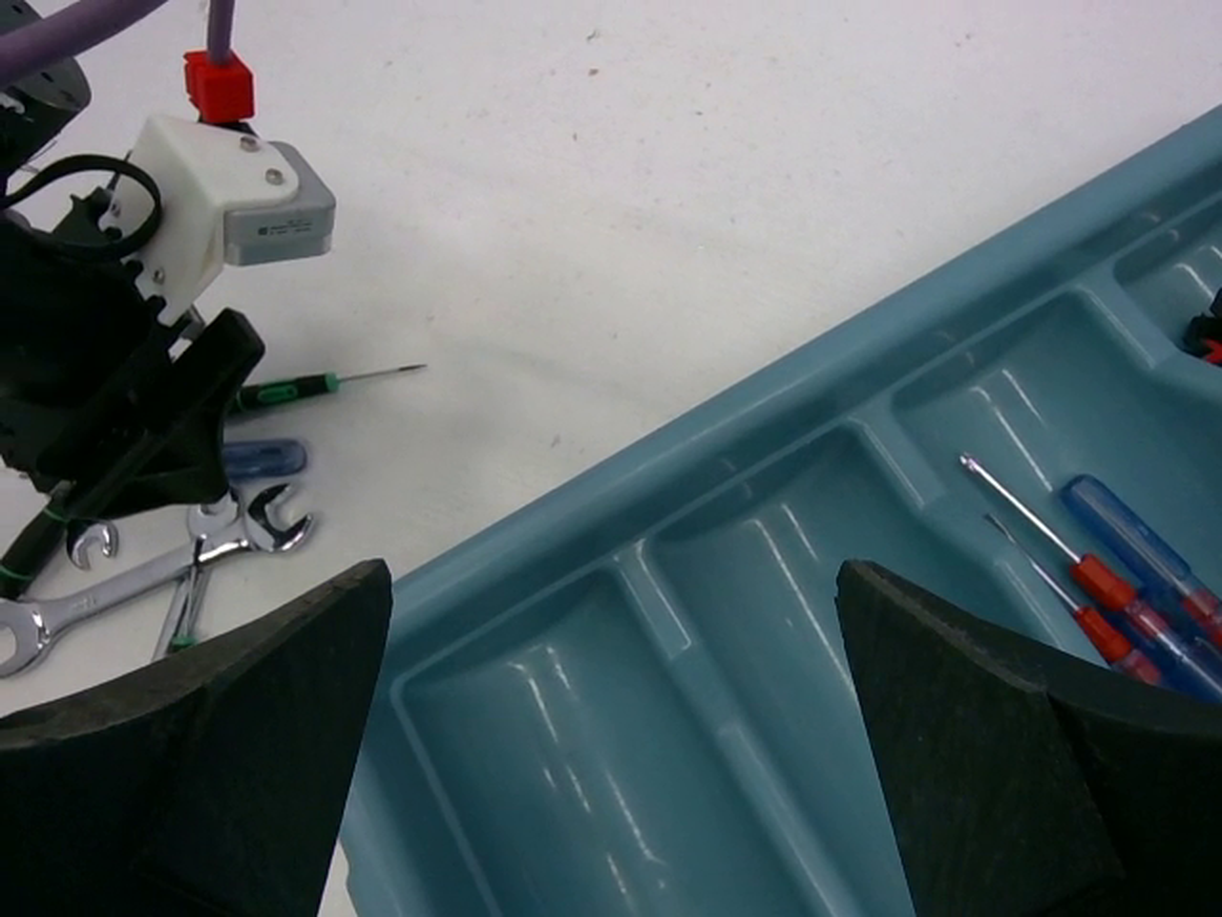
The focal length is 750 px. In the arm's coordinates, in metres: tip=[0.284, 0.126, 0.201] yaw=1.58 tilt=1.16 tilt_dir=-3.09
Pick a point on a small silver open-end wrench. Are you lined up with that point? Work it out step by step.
Small silver open-end wrench: pixel (35, 621)
Going straight down, the gripper lands at: (651, 646)
Error right in the picture ≈ -0.315 m
Error up in the picture ≈ 0.021 m
Picture right, in the arm's axes = (cos(yaw), sin(yaw)) = (cos(1.58), sin(1.58)) = (-0.009, 1.000)
Picture up, in the arm's axes = (-sin(yaw), cos(yaw)) = (-1.000, -0.009)
Move = error right * picture right + error up * picture up = -0.315 * (-0.009, 1.000) + 0.021 * (-1.000, -0.009) = (-0.018, -0.315) m
New position = tip + move = (0.284, 0.126) + (-0.018, -0.315) = (0.266, -0.189) m
Distance to move = sqrt((-0.018)^2 + (-0.315)^2) = 0.316 m
Lined up (within 0.02 m)? 0.316 >= 0.02, so no
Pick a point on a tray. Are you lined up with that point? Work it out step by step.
Tray: pixel (617, 730)
Going straight down, the gripper lands at: (651, 646)
Error right in the picture ≈ -0.018 m
Error up in the picture ≈ -0.033 m
Picture right, in the arm's axes = (cos(yaw), sin(yaw)) = (cos(1.58), sin(1.58)) = (-0.009, 1.000)
Picture up, in the arm's axes = (-sin(yaw), cos(yaw)) = (-1.000, -0.009)
Move = error right * picture right + error up * picture up = -0.018 * (-0.009, 1.000) + (-0.033) * (-1.000, -0.009) = (0.033, -0.018) m
New position = tip + move = (0.284, 0.126) + (0.033, -0.018) = (0.317, 0.108) m
Distance to move = sqrt(0.033^2 + (-0.018)^2) = 0.038 m
Lined up (within 0.02 m)? 0.038 >= 0.02, so no
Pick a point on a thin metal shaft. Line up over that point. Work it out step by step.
Thin metal shaft: pixel (969, 463)
Going straight down, the gripper lands at: (651, 646)
Error right in the picture ≈ 0.148 m
Error up in the picture ≈ 0.084 m
Picture right, in the arm's axes = (cos(yaw), sin(yaw)) = (cos(1.58), sin(1.58)) = (-0.009, 1.000)
Picture up, in the arm's axes = (-sin(yaw), cos(yaw)) = (-1.000, -0.009)
Move = error right * picture right + error up * picture up = 0.148 * (-0.009, 1.000) + 0.084 * (-1.000, -0.009) = (-0.085, 0.147) m
New position = tip + move = (0.284, 0.126) + (-0.085, 0.147) = (0.199, 0.273) m
Distance to move = sqrt((-0.085)^2 + 0.147^2) = 0.170 m
Lined up already (within 0.02 m)? 0.170 >= 0.02, so no
